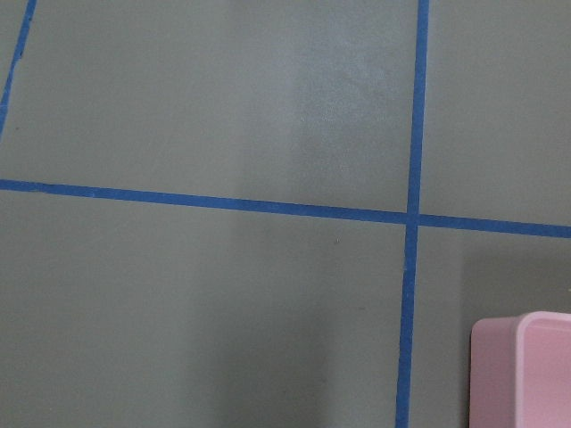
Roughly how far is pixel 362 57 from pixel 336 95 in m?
0.045

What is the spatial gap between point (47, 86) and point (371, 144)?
0.322 m

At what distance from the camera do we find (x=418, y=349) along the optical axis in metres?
0.331

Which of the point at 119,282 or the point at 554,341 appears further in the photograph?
the point at 119,282

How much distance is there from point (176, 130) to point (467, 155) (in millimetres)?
263

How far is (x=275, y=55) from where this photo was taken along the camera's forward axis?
39.2 centimetres

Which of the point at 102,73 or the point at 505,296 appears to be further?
the point at 102,73

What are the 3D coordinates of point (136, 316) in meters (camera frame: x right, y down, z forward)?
(-0.129, 0.090, 0.357)

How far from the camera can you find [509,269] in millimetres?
336

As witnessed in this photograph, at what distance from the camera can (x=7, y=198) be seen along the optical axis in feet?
1.279

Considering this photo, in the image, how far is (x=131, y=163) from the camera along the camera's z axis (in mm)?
385

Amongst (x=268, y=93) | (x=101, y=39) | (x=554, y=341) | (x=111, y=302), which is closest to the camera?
(x=554, y=341)

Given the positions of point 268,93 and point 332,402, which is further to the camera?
point 268,93

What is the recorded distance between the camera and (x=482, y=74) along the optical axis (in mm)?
369

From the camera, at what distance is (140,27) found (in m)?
0.411

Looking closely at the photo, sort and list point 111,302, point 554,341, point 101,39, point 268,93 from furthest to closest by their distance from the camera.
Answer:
point 101,39
point 268,93
point 111,302
point 554,341

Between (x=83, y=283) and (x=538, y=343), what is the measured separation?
382 millimetres

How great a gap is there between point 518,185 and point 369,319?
0.170m

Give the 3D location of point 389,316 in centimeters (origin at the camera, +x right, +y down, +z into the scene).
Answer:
(8.4, 8.6, 33.8)

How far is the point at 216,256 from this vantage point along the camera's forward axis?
0.361 metres

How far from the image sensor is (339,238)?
35.4cm

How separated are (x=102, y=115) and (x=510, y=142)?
0.374 metres

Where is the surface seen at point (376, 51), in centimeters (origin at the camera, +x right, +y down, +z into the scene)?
(8.4, -15.0, 38.3)
